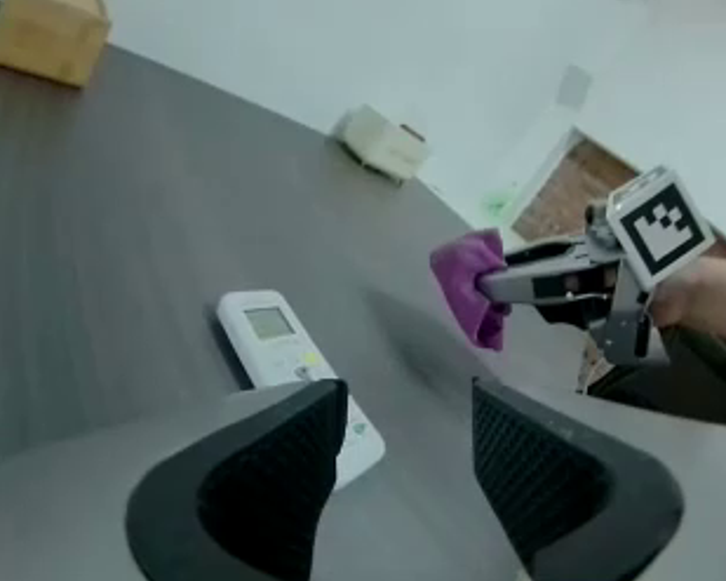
* **distance camera to the surface at (379, 12):** 25.0 inches
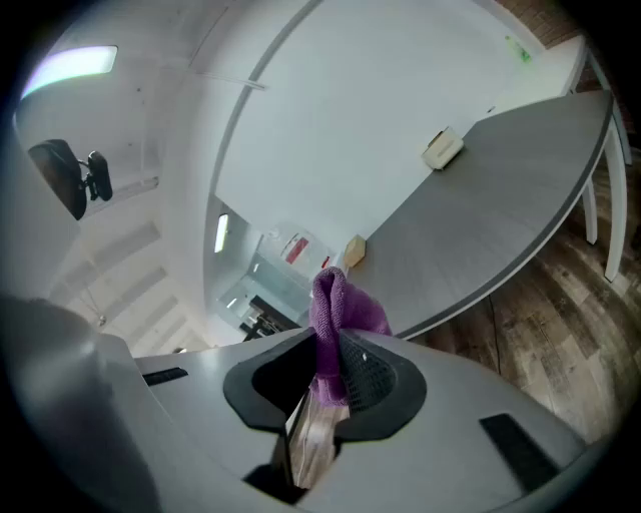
* **distance camera to the surface at (327, 231):** 43.0 inches
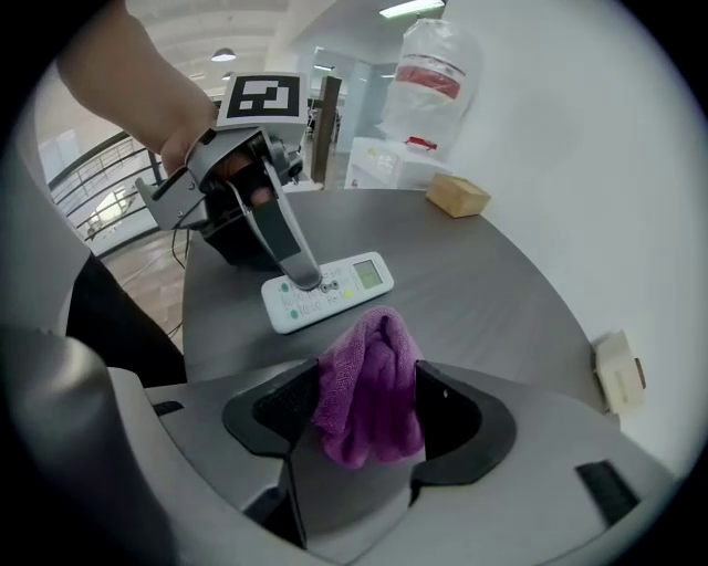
* **distance camera to the surface at (448, 216):** 16.0 inches
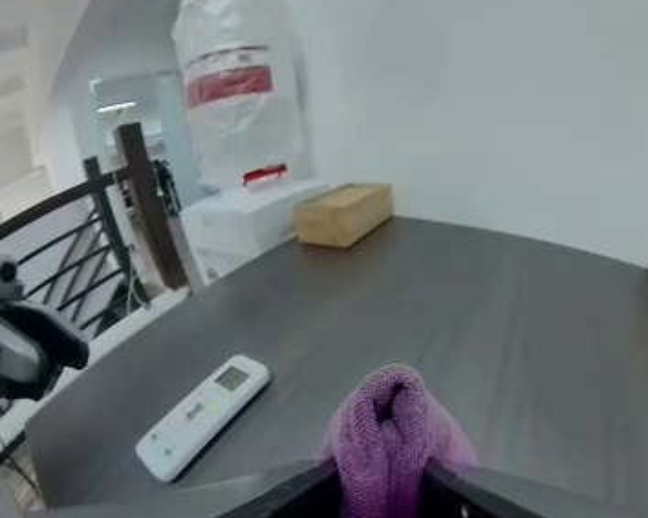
* **distance camera to the surface at (403, 302):** 13.6 inches
